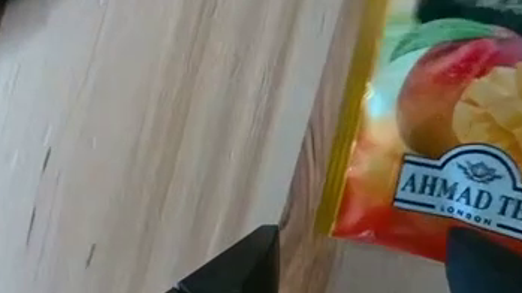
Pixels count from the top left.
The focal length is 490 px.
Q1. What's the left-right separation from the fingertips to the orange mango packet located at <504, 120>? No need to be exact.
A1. 2 centimeters to the right, roughly.

